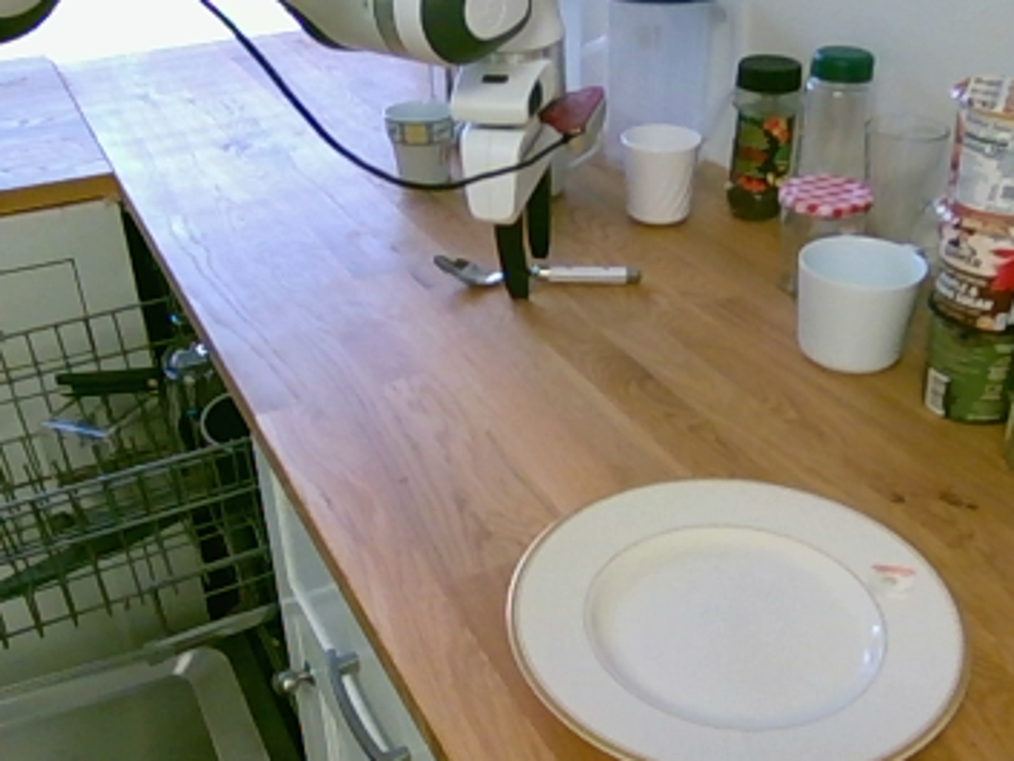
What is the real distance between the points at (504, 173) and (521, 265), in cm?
11.3
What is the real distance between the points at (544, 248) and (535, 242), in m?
0.010
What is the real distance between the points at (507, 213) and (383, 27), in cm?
17.2
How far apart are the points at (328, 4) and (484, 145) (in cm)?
15.4
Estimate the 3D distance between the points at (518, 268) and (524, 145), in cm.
10.9
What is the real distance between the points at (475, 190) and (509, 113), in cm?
6.9
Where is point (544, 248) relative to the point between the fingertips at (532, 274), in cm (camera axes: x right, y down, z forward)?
1.0, -2.9, 2.7
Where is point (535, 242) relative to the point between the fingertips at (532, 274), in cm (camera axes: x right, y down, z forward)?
0.2, -3.4, 2.6
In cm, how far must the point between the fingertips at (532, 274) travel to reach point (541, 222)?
5.3
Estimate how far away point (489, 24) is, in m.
0.812
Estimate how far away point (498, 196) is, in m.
0.894
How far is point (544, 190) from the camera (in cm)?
103.5
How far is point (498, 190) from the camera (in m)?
0.891
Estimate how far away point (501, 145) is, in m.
0.876
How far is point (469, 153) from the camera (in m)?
0.884
